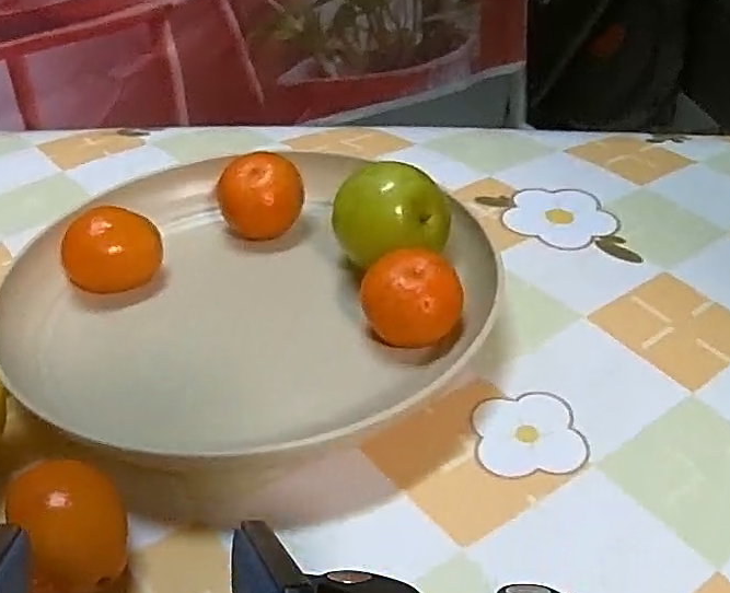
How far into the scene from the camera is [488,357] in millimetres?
304

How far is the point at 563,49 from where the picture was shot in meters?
1.337

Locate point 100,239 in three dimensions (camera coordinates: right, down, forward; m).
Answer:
(-0.109, -0.024, 0.326)

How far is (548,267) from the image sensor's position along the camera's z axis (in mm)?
351

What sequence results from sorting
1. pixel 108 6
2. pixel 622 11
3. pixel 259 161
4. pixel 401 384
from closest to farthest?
pixel 401 384 < pixel 259 161 < pixel 108 6 < pixel 622 11

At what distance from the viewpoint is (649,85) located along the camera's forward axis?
124.5 centimetres

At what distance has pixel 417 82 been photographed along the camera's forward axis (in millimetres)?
1227

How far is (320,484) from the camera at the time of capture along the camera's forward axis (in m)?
0.257

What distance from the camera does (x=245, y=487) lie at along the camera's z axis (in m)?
0.256

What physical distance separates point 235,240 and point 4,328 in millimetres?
114

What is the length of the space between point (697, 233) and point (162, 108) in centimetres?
79.7

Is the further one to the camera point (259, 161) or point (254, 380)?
point (259, 161)

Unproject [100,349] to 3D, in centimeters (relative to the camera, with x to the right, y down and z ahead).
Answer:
(-10.4, 2.1, 31.0)

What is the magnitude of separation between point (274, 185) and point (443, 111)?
0.985 m

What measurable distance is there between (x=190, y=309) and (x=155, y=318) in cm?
1.5

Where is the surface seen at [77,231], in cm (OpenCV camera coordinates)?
(-12.0, -2.8, 32.9)

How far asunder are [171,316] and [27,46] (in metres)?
0.702

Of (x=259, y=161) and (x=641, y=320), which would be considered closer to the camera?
(x=641, y=320)

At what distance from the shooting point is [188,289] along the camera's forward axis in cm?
33.9

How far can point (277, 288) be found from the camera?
336mm

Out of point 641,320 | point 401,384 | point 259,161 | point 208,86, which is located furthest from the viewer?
point 208,86

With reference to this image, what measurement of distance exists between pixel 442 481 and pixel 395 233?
0.101 metres
